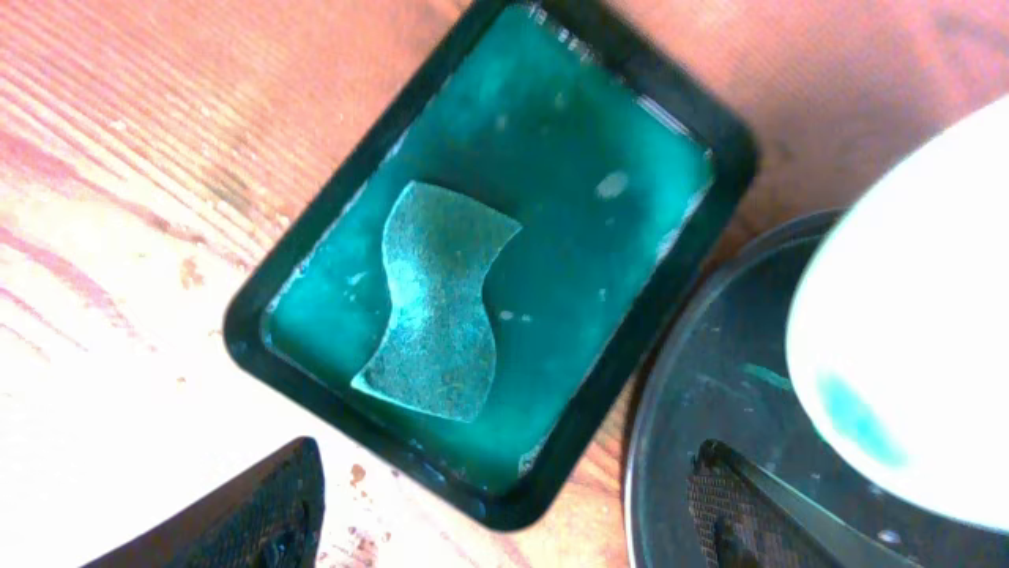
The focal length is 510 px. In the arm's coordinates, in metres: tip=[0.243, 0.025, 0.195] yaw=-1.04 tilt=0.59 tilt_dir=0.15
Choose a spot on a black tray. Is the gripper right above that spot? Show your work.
Black tray: pixel (506, 511)
Where the gripper would land: (418, 372)
Gap right in the picture ~ 0.050 m
Gap up in the picture ~ -0.078 m
Picture right, in the arm's axes = (cos(yaw), sin(yaw)) = (cos(-1.04), sin(-1.04)) = (0.506, -0.862)
Picture up, in the arm's axes = (-sin(yaw), cos(yaw)) = (0.862, 0.506)
Move = gap right * picture right + gap up * picture up = 0.050 * (0.506, -0.862) + (-0.078) * (0.862, 0.506) = (-0.042, -0.083) m
Goal = tip + move = (0.243, 0.025) + (-0.042, -0.083) = (0.201, -0.058) m
Length of the move = sqrt((-0.042)**2 + (-0.083)**2) = 0.093 m
Lined up (within 0.02 m)? 0.093 >= 0.02, so no
